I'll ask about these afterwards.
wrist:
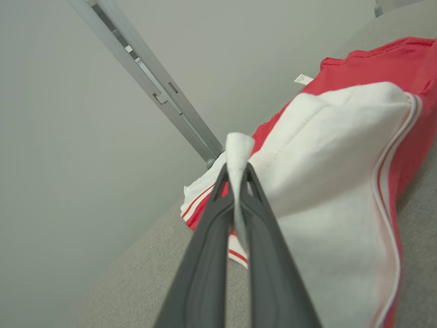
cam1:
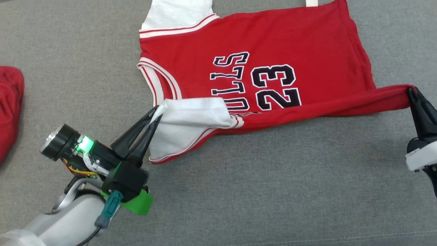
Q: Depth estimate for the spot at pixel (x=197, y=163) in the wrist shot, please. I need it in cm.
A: 74
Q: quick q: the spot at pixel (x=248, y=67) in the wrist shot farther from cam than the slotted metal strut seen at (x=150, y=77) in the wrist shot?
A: yes
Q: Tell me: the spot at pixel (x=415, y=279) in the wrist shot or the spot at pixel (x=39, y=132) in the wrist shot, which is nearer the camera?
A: spot at pixel (x=415, y=279) in the wrist shot
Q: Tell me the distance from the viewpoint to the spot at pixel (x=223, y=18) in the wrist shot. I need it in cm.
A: 65
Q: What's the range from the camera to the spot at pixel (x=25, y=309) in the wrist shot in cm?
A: 63
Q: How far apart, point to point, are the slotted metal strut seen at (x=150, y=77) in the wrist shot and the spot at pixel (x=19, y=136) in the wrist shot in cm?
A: 34
